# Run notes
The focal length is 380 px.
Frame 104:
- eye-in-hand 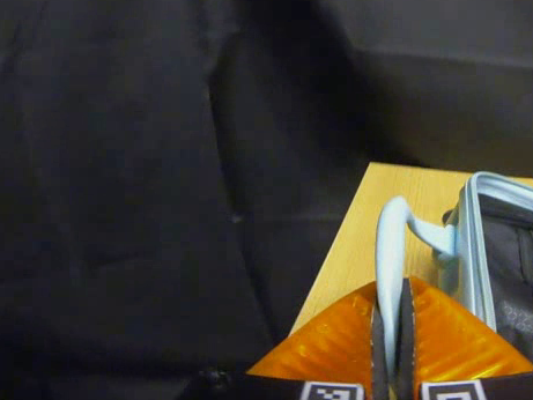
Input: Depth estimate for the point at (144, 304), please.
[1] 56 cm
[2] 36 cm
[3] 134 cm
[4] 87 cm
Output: [1] 56 cm
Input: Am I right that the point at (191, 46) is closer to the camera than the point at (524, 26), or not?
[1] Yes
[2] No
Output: [2] No
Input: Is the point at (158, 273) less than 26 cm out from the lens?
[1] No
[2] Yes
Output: [1] No
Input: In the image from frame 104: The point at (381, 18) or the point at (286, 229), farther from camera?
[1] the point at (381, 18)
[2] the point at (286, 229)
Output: [2] the point at (286, 229)
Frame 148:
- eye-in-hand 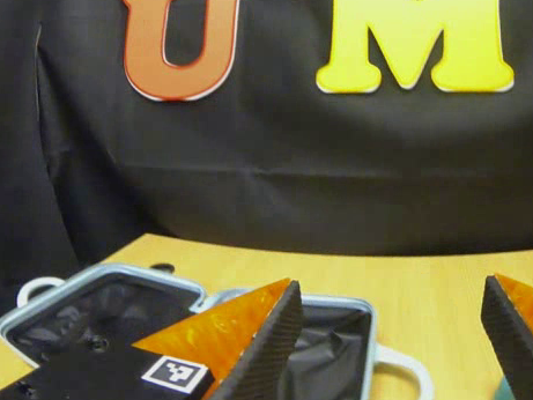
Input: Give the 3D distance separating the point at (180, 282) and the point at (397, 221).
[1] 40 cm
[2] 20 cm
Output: [1] 40 cm
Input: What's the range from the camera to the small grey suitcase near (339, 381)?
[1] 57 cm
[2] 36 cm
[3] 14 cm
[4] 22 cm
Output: [2] 36 cm
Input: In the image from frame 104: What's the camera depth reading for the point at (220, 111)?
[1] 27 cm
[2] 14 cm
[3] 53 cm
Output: [3] 53 cm
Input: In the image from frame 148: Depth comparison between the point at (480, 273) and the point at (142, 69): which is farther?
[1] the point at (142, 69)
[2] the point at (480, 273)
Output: [1] the point at (142, 69)
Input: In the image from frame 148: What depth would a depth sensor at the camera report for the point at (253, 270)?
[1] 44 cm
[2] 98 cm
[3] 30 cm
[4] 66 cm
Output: [4] 66 cm
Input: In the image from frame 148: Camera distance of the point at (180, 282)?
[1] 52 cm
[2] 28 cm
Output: [1] 52 cm
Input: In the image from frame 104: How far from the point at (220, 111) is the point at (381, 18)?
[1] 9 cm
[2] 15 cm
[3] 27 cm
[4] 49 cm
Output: [3] 27 cm
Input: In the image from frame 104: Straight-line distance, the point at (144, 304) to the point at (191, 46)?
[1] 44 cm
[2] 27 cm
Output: [1] 44 cm
